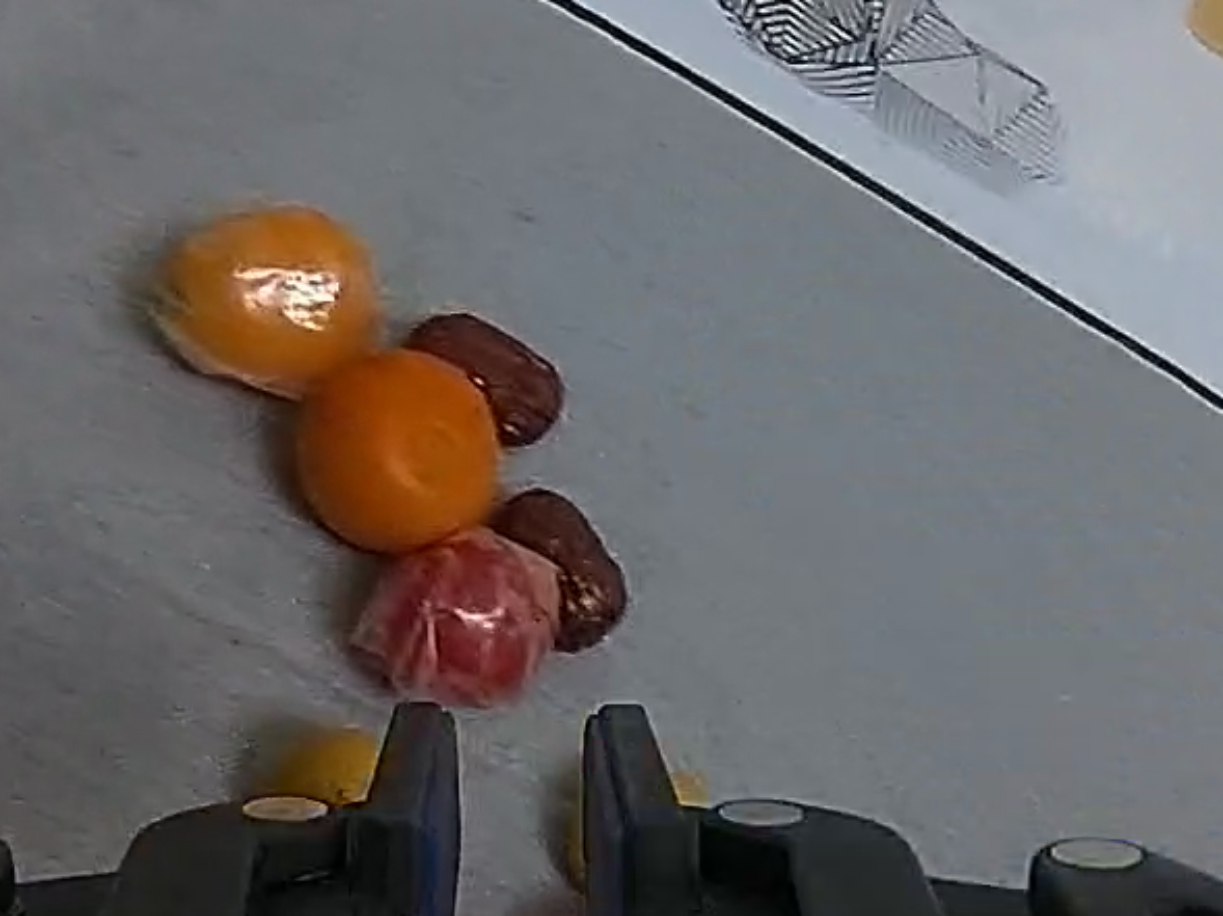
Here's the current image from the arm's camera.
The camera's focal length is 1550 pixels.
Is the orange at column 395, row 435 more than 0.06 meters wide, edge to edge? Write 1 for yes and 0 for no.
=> 0
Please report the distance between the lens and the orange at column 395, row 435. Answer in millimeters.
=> Close to 283 millimeters.
